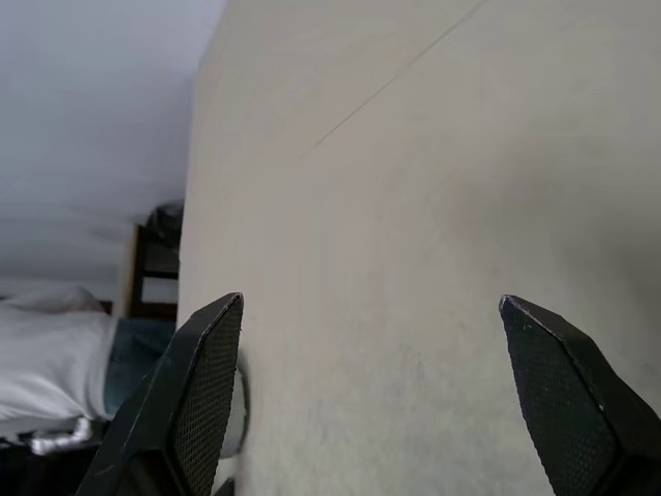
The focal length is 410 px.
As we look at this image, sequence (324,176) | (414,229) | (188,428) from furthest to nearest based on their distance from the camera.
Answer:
1. (324,176)
2. (414,229)
3. (188,428)

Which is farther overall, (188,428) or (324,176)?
(324,176)

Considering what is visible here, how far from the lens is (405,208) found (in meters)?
0.206

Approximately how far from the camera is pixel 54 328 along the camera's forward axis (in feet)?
3.066

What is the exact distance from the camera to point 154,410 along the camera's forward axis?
64 mm

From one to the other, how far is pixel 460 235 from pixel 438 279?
22mm

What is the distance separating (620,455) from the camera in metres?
0.061

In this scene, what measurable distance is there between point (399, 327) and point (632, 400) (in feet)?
0.439

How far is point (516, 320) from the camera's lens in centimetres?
9.5

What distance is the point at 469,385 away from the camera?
0.158 metres

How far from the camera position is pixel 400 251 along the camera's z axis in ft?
0.669

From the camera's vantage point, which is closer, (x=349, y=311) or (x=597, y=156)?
(x=597, y=156)

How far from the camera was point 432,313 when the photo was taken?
179mm

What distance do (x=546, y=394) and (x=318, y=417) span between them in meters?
0.189

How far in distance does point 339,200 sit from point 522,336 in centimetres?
18.0

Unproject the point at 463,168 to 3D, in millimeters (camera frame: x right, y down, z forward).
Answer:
(59, -33, 176)

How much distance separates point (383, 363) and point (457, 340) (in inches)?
1.92

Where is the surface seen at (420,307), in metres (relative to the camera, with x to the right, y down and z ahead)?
(0.044, 0.028, 0.186)

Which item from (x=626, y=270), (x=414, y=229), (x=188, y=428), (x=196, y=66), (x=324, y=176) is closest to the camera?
(x=188, y=428)

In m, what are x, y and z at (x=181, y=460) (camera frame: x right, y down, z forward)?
(-0.023, 0.034, 0.063)

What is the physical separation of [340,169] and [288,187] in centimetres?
7.7

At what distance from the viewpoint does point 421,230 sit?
192 millimetres

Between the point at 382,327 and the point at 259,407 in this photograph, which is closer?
the point at 382,327
